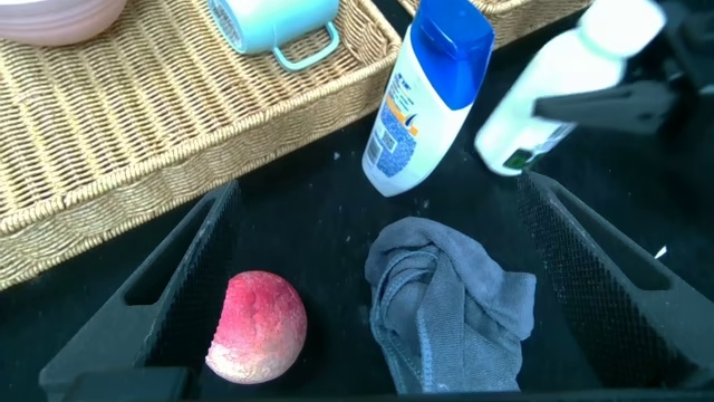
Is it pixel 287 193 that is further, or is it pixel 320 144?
pixel 320 144

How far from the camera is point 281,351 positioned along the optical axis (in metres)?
0.206

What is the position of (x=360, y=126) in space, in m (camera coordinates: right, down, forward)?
(0.010, -0.069, 0.344)

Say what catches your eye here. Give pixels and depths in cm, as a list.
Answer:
- crumpled grey cloth [447,302]: 22.5 cm

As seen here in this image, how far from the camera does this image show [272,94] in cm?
33.7

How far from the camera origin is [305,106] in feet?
0.893

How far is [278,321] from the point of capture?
206 mm

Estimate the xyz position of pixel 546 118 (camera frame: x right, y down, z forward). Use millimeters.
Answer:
(133, -55, 243)

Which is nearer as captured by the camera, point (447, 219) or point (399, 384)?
point (399, 384)

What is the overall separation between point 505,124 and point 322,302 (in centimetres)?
20.3

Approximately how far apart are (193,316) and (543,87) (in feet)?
0.854

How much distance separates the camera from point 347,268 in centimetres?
28.7

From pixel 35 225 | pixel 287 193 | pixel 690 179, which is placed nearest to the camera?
pixel 35 225

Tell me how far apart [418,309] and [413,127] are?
0.114 m

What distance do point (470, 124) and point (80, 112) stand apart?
0.353 meters

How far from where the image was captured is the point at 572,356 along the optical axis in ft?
0.937

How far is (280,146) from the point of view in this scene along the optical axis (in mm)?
303

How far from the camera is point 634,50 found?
218 millimetres
